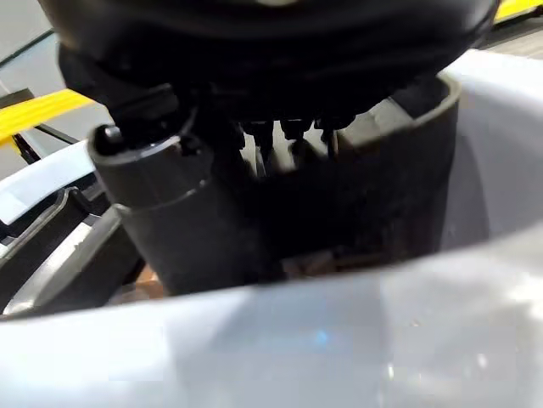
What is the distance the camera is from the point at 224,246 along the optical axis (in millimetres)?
75

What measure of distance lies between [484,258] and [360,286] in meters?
0.036

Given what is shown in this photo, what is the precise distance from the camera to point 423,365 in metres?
0.061

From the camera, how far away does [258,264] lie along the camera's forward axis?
0.263 feet

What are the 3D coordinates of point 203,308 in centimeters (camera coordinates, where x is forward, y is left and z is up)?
(6.8, 1.7, -2.6)

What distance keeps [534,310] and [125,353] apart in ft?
0.341

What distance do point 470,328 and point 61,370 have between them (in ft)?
0.352

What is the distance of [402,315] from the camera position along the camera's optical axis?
68mm

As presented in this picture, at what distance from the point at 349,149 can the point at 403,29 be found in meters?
0.033

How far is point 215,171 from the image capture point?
0.219 feet

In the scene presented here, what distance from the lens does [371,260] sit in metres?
0.099

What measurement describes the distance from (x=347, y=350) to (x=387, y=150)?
57mm

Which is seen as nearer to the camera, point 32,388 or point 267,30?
point 267,30

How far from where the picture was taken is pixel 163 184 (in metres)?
0.063

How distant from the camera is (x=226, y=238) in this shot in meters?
0.074

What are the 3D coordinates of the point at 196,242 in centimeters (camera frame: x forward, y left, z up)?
(7.3, 2.1, -0.9)

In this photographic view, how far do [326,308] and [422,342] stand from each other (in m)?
0.024

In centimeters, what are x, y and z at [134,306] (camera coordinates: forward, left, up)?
(6.9, 3.6, -2.5)

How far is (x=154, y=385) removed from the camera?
0.071 m
